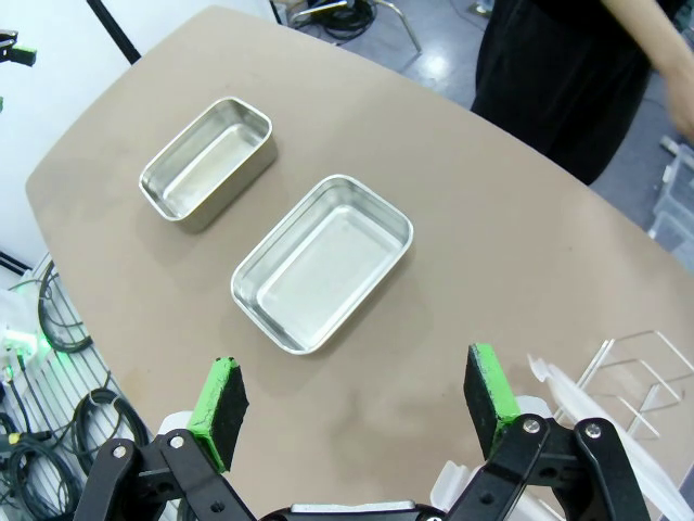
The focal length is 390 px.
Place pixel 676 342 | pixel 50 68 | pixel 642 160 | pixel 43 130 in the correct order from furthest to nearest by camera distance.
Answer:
pixel 642 160, pixel 43 130, pixel 50 68, pixel 676 342

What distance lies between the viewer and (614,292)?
0.389 metres

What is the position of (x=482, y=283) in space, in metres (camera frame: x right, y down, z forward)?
(0.149, 0.016, 0.421)

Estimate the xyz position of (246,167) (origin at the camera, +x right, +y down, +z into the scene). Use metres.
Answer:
(-0.129, -0.130, 0.486)

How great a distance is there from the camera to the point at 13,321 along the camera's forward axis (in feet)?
1.966

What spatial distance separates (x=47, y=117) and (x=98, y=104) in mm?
724

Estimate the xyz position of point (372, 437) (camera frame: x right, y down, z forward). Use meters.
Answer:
(0.026, 0.175, 0.384)

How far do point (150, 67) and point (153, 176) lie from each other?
14.45 inches

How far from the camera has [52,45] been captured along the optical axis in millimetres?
916

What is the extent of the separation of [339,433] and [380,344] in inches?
4.12

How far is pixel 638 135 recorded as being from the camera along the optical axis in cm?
139.5

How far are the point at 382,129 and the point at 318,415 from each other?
372mm

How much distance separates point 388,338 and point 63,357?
2.132ft

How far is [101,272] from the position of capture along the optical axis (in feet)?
1.693

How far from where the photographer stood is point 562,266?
411 mm

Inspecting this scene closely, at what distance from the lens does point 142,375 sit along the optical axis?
44.8cm

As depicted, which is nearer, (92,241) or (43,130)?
(92,241)

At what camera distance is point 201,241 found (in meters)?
0.501

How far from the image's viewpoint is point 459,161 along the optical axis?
1.573 feet

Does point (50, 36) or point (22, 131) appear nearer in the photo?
point (50, 36)

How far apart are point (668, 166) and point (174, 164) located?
1771 millimetres

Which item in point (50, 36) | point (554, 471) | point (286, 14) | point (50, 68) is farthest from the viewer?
point (286, 14)
